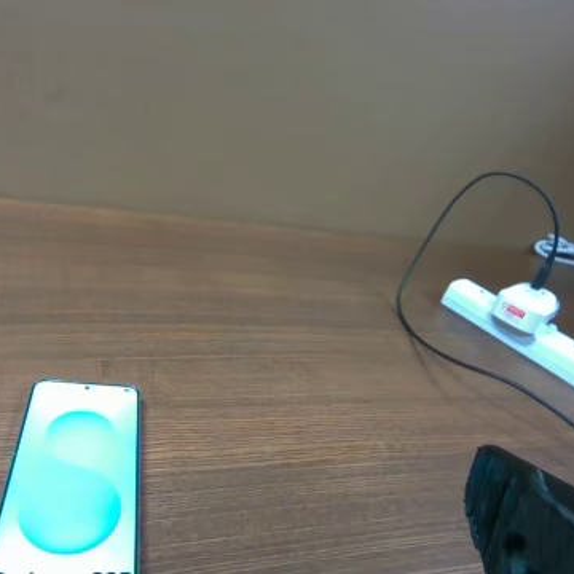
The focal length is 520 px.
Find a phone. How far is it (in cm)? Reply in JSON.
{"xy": [66, 533], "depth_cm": 25.1}
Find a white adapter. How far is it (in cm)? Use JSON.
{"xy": [512, 313], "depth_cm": 52.1}
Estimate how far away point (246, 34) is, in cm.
54.9
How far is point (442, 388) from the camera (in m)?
0.443
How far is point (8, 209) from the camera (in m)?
0.551
